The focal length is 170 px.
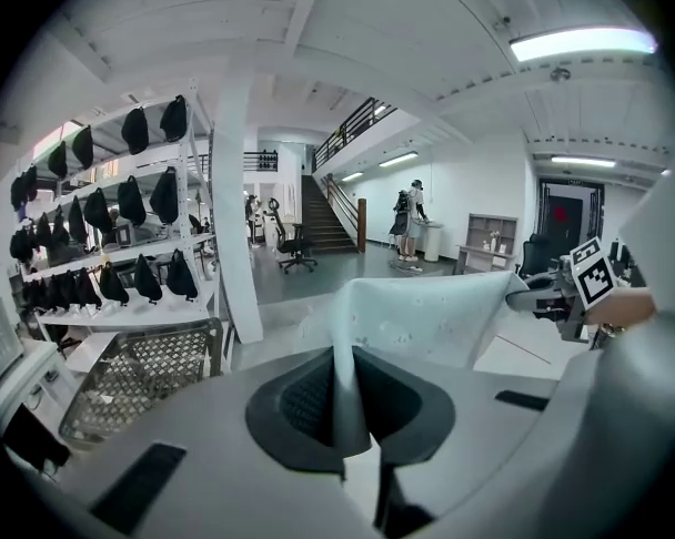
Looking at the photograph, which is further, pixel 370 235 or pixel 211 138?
pixel 370 235

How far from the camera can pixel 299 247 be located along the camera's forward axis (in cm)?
245.3

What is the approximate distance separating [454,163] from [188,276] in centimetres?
415.4

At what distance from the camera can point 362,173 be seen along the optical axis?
16.235ft

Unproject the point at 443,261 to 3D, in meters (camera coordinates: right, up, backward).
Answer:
(2.168, 0.164, -3.070)

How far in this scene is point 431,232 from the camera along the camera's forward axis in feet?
9.77

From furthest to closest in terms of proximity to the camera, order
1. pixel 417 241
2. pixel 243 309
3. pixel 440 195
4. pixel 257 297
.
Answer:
pixel 417 241
pixel 440 195
pixel 257 297
pixel 243 309

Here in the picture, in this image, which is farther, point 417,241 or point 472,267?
point 417,241

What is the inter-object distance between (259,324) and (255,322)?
43mm

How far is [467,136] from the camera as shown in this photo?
195.2 cm

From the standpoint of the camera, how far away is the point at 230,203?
110.8cm

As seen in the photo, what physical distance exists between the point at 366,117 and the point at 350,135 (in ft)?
2.73

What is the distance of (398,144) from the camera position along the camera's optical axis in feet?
9.53

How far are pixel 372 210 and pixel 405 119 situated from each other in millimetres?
3170

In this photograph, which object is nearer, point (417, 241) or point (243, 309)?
point (243, 309)

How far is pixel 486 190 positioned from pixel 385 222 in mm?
2778

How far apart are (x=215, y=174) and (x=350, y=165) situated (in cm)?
423.9

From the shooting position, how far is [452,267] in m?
2.73

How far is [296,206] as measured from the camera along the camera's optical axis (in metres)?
3.07

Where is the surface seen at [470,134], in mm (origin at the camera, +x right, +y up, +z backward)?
(2337, 2389, -1960)

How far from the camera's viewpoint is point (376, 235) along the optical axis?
5108mm

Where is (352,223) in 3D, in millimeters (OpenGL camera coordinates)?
(371, 1155, -4074)

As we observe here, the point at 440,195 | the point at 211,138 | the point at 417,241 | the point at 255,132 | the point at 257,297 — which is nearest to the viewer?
the point at 211,138
